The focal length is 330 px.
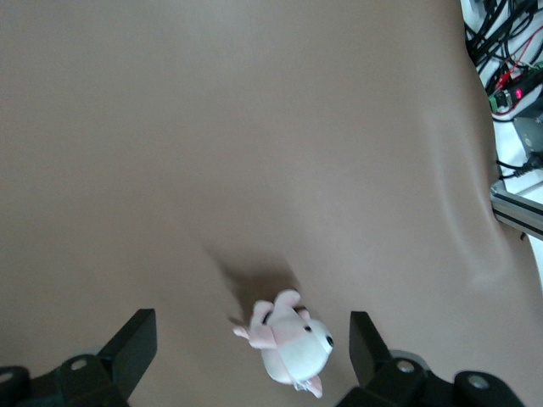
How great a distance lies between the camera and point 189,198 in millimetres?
540

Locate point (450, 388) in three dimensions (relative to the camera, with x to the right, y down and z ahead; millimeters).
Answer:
(54, 55, 99)

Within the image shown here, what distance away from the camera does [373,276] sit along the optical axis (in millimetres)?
623

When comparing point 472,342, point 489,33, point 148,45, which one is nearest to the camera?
point 148,45

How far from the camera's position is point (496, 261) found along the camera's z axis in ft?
2.08

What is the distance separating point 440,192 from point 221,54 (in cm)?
42.9

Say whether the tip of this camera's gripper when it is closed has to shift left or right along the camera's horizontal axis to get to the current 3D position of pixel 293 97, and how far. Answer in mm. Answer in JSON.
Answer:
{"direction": "right", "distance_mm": 39}

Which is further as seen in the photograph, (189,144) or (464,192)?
(464,192)

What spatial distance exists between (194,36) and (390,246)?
476mm

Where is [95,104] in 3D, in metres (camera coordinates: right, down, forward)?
(-0.264, -0.151, 0.482)

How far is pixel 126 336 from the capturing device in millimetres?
126

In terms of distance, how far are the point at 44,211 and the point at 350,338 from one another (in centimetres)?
55.6

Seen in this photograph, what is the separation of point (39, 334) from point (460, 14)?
34.87 inches

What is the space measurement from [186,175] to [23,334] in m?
0.43

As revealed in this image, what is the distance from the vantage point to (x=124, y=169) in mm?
516

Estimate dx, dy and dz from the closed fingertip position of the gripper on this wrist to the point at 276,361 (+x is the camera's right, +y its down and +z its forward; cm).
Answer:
(1.4, 17.4, 33.6)

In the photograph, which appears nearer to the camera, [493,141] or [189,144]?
[189,144]

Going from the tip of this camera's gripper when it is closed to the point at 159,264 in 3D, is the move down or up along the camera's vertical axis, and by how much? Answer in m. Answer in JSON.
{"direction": "down", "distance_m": 0.039}

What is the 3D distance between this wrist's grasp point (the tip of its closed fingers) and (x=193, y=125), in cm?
40.4

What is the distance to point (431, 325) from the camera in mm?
674

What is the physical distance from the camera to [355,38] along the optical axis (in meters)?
0.48

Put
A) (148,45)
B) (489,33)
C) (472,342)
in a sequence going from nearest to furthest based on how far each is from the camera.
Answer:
(148,45)
(489,33)
(472,342)

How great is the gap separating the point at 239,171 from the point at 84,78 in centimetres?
26.1

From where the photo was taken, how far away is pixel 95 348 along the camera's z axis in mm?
616

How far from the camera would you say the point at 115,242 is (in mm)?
553

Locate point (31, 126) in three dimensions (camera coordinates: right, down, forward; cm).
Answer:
(-36.0, -11.9, 48.4)

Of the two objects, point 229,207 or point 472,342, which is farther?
point 472,342
